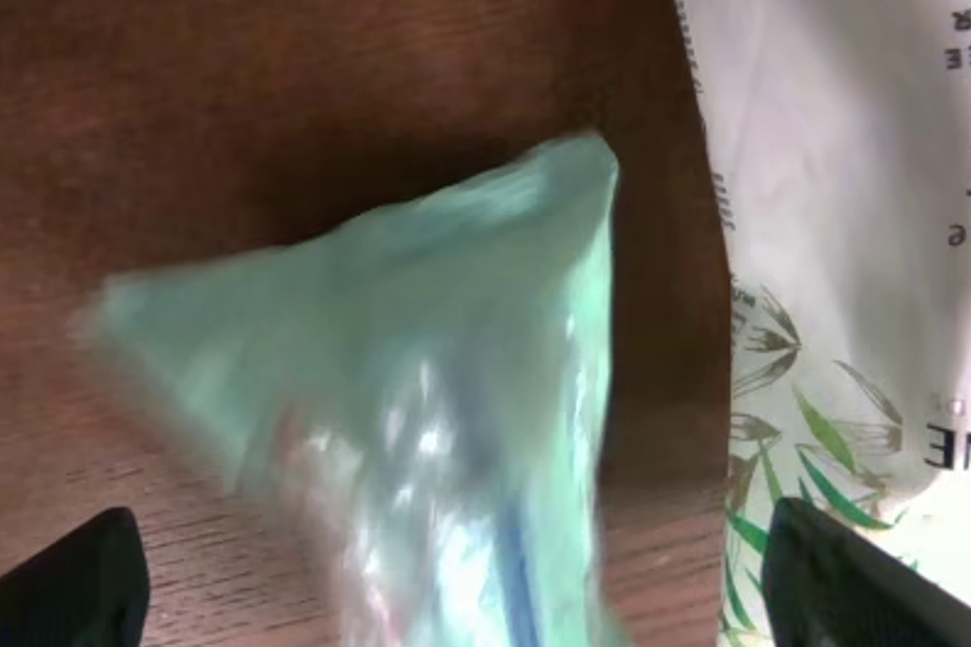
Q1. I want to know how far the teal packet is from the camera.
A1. 11 centimetres

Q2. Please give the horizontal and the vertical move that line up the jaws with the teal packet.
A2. 1 centimetre left and 1 centimetre up

